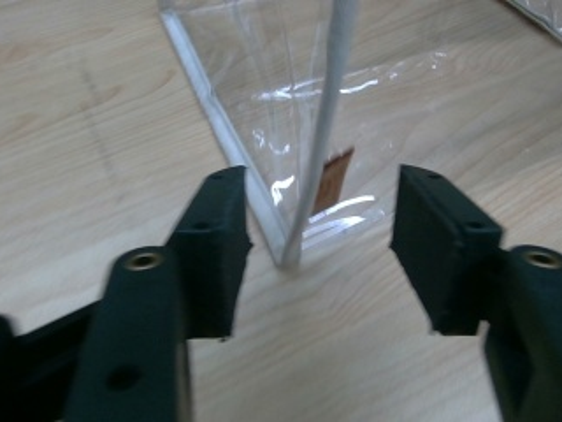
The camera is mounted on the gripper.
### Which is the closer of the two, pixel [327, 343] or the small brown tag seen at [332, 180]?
Pixel [327, 343]

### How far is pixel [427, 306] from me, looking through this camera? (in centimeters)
Roughly 9.0 centimeters

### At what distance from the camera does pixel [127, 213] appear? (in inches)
Roughly 7.3 inches

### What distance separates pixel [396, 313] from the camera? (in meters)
Roughly 0.162 meters

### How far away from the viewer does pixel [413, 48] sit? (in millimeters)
Roughly 253 millimeters

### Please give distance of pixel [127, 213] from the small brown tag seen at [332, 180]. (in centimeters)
Roughly 9.9 centimeters

